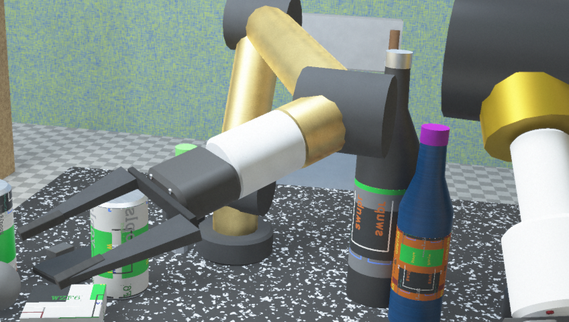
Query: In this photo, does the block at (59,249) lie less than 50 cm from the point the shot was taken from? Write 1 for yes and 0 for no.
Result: 0
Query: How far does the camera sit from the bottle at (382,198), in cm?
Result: Depth: 82.2 cm.
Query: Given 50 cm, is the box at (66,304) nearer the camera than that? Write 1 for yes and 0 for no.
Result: 0
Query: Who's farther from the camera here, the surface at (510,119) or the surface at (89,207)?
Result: The surface at (89,207), by depth.
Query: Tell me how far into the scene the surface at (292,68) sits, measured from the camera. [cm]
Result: Roughly 77.0 cm from the viewpoint.
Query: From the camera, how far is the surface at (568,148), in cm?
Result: Maybe 51.2 cm.
